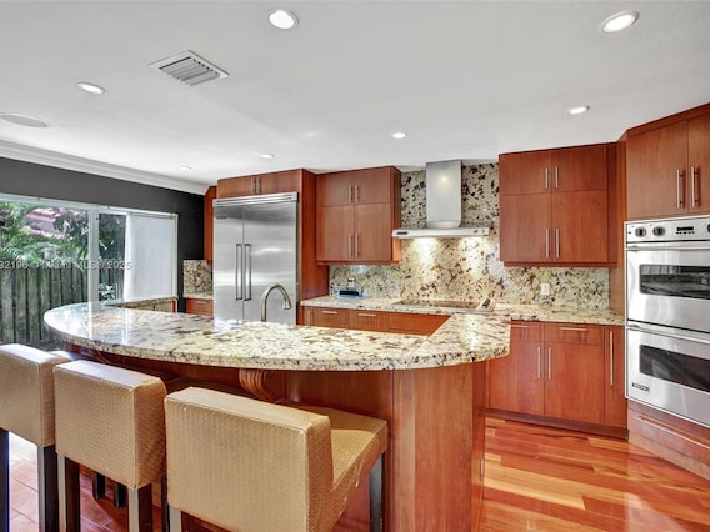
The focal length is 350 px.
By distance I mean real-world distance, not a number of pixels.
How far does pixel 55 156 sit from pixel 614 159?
509 centimetres

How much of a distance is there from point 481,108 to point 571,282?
2042mm

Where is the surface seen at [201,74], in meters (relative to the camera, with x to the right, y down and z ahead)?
(-0.81, -1.02, 1.92)

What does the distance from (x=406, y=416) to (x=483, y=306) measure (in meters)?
2.10

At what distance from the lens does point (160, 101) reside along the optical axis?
7.52 ft

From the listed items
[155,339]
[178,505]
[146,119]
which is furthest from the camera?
[146,119]

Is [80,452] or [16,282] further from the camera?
[16,282]

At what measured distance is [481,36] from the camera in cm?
154

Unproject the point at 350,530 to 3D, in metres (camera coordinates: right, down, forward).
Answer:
(-0.01, 1.13, 1.51)

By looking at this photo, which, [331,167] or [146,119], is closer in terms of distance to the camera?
[146,119]

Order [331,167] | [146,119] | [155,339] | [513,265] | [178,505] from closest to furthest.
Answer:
[178,505], [155,339], [146,119], [513,265], [331,167]

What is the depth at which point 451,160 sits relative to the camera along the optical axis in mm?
3524

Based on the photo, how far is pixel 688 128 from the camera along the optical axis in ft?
7.36

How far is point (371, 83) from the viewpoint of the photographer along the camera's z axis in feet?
6.50

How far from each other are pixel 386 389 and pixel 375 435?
0.65 feet

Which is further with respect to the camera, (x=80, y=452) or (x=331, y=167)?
(x=331, y=167)

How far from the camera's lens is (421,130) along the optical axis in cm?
270

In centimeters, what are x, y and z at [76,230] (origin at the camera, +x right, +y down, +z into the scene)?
(-291, -37, 386)

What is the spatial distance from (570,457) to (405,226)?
8.57ft

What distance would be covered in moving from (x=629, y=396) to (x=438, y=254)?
206 centimetres

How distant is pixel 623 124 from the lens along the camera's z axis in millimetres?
2498

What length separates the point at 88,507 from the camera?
2019mm

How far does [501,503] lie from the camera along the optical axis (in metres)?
1.96
